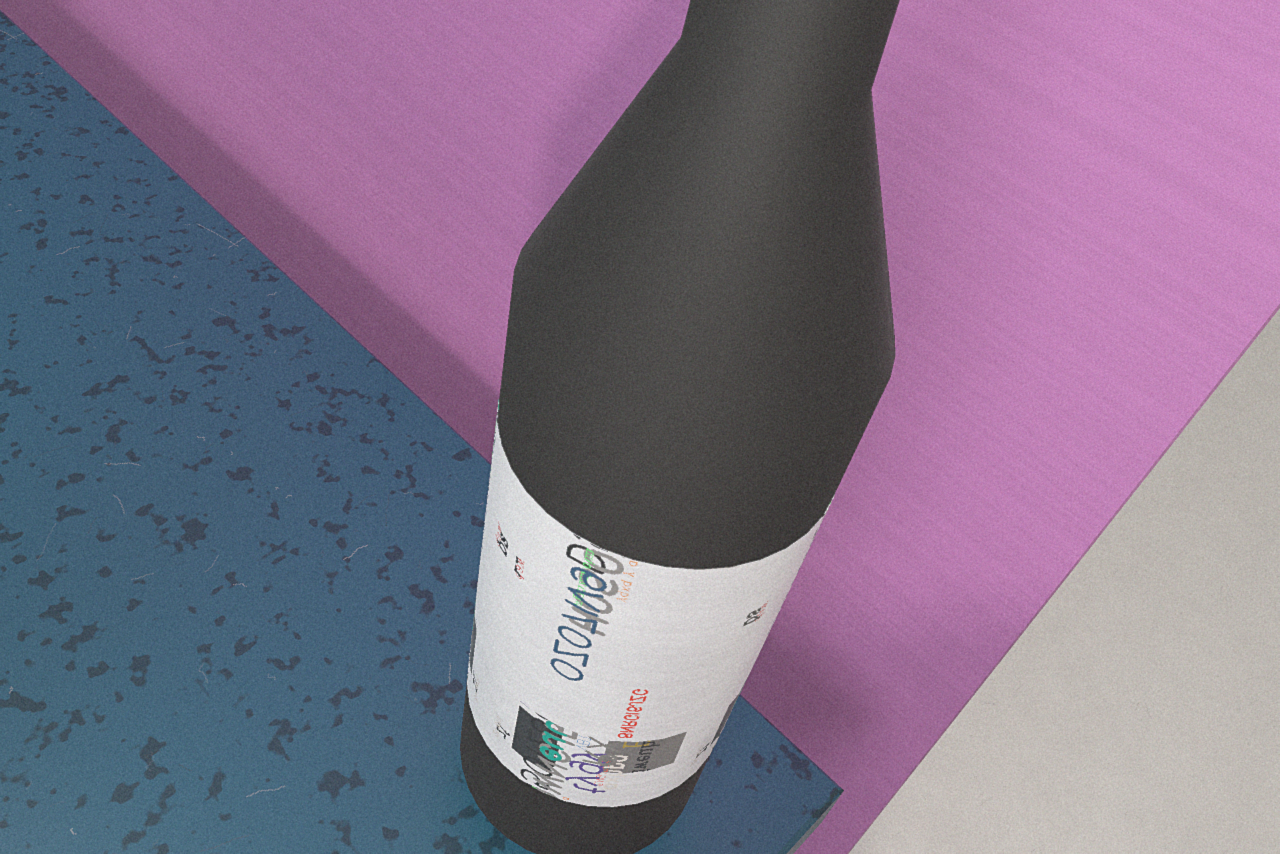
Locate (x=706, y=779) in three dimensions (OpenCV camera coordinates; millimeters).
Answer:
(21, 112, 347)

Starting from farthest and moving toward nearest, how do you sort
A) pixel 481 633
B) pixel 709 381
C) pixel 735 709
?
pixel 735 709 → pixel 481 633 → pixel 709 381

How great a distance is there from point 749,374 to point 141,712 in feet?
0.797

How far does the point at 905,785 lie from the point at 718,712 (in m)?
1.043

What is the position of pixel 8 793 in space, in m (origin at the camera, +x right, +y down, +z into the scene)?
(-0.178, 0.103, 0.308)

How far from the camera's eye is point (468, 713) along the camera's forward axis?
311 millimetres

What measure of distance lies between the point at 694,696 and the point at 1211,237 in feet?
0.536

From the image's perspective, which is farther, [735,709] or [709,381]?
[735,709]

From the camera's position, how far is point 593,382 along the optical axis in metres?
0.189

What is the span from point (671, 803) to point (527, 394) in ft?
0.516

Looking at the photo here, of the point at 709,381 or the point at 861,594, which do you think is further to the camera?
the point at 861,594

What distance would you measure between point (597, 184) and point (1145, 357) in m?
0.171

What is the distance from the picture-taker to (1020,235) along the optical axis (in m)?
0.293

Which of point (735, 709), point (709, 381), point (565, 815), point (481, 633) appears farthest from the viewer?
point (735, 709)

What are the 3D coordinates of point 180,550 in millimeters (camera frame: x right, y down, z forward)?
(-155, 42, 370)

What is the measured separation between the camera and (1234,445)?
172.6 cm

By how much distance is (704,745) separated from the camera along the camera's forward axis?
0.952 ft

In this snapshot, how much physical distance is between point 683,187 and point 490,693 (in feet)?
0.522

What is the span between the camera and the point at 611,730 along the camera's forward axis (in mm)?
262

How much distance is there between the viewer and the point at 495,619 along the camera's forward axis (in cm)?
26.1

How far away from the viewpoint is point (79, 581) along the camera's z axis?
356 millimetres

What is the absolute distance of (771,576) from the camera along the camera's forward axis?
0.228m
